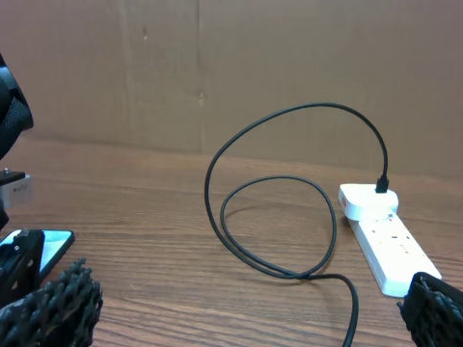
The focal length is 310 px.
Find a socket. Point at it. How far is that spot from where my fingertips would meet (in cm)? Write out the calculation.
Where the fingertips would meet: at (256, 287), depth ≈ 9.5 cm
Socket: at (390, 245), depth ≈ 36.4 cm
Ahead = object depth - fingertip depth = 36.4 - 9.5 = 26.9 cm
Right of the fingertips ≈ 15.6 cm
Down from the fingertips ≈ 5.1 cm
Distance = √(ahead² + right² + down²) = √(26.9² + 15.6² + 5.1²) = 31.5 cm
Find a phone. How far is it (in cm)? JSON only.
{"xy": [55, 243], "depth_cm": 36.0}
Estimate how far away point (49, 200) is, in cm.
45.6
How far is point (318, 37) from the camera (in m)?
0.530
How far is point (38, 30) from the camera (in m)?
0.584
